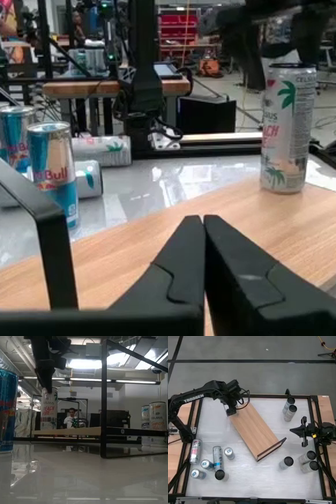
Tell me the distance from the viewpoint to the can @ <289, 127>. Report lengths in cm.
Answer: 44.0 centimeters.
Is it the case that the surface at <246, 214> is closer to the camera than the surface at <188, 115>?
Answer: Yes.
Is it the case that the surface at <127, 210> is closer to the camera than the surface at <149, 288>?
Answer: No.
